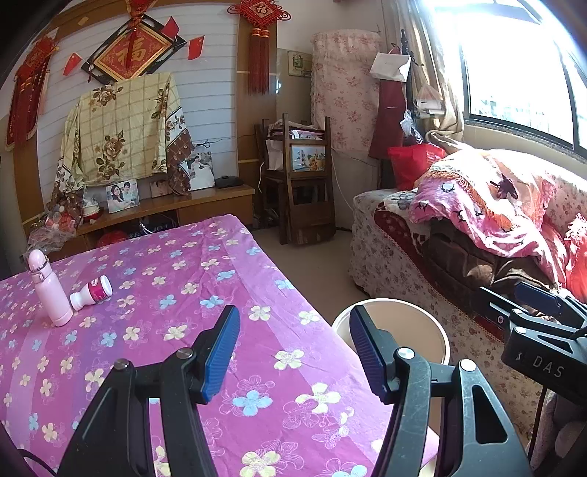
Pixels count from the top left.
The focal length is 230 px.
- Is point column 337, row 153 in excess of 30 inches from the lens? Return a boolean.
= true
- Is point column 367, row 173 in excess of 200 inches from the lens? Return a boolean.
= false
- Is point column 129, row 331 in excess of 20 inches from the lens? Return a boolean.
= false
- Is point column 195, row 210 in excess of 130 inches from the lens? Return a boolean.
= false
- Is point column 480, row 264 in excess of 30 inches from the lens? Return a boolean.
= false
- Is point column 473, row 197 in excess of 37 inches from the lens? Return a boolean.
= false
